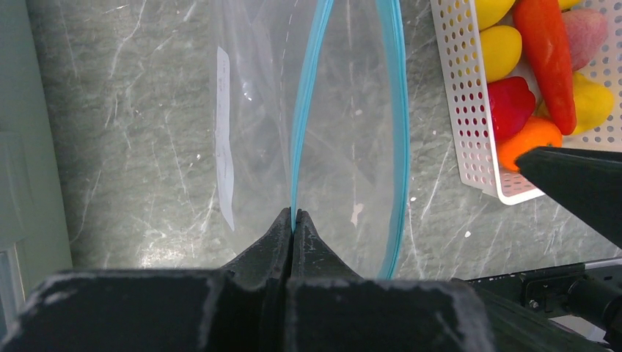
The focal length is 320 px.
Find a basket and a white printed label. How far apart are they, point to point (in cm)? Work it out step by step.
Basket: pixel (456, 21), depth ≈ 35.9 cm
White printed label: pixel (223, 148), depth ≈ 38.1 cm
Offset in the image plane ≈ 30.7 cm
Depth offset = 38.1 - 35.9 = 2.2 cm
Distance = √(offset in the image plane² + depth offset²) = √(30.7² + 2.2²) = 30.8 cm
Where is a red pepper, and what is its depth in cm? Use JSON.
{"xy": [538, 21], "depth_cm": 36.2}
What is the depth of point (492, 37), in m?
0.365
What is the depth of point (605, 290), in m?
0.467
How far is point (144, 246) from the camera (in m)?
0.381
